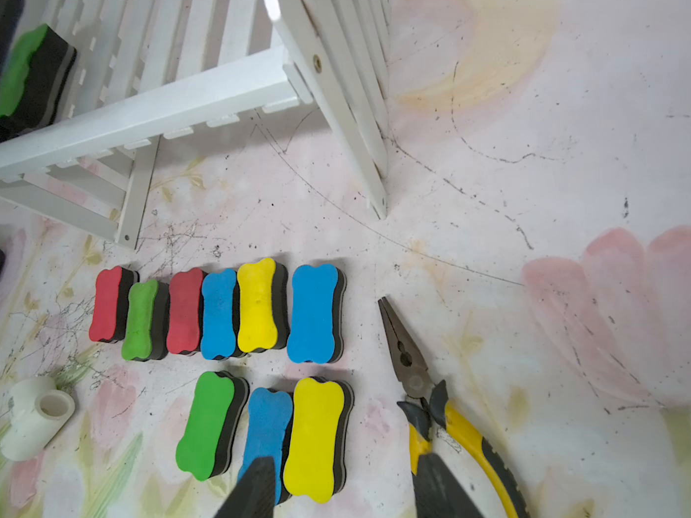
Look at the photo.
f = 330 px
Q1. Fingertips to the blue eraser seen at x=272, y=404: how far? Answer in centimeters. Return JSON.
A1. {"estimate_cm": 16.0}

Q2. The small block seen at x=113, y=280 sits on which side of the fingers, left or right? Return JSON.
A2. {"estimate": "left"}

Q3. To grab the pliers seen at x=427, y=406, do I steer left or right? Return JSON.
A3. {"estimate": "right"}

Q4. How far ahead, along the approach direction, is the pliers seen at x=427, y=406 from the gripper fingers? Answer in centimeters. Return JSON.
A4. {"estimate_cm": 9.8}

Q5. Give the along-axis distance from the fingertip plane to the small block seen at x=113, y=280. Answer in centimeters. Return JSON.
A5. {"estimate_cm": 24.1}

